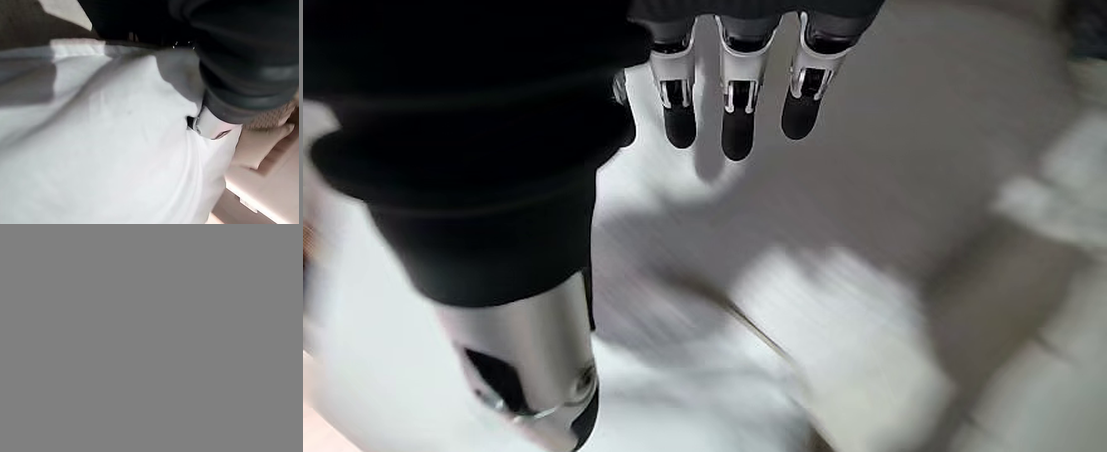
Query: Estimate the camera's range to the point at [280, 122]. [centimeters] Digits only.
Result: 97.8
Query: What's the camera depth reading for the point at [257, 47]? [centimeters] Digits only.
Result: 10.8
Query: Quick one: depth of the point at [275, 15]? [centimeters] Digits only.
Result: 9.6
Query: Please estimate how far the point at [291, 4] lies from the point at [275, 15]. [centimeters] Digits only.
Result: 0.9
Query: How far off is the point at [241, 34] from whoever took this picture? [centimeters] Digits only.
Result: 10.9
Query: The point at [257, 47] and the point at [241, 34]: distance? [centimeters] Digits only.
Result: 1.4
Query: Guess how far the point at [276, 35] is from the lens. [centimeters] Digits only.
Result: 10.1
Query: How far away from the viewer does the point at [291, 4] sit? [centimeters] Digits only.
Result: 9.0
